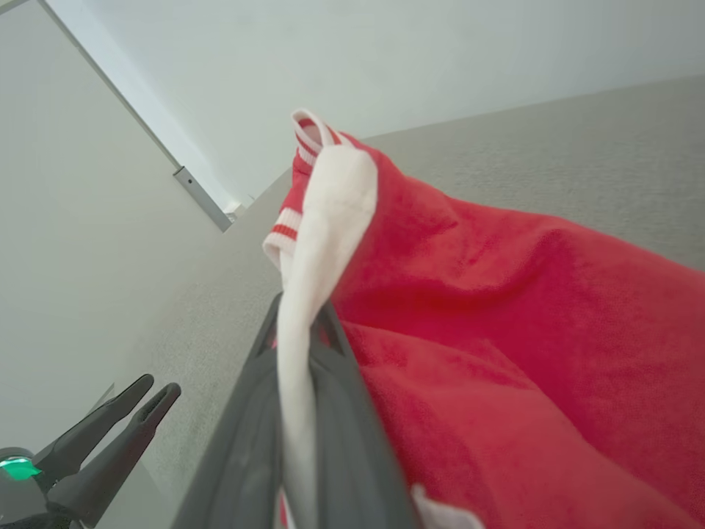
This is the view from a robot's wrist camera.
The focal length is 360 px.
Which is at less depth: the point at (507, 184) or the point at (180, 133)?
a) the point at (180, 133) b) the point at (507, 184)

b)

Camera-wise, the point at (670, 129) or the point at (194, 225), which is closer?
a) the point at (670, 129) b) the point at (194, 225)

a)

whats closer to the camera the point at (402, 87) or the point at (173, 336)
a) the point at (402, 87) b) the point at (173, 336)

b)

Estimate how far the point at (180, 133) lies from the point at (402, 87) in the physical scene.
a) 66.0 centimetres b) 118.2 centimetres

a)

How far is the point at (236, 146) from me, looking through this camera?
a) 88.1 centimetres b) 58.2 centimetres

a)

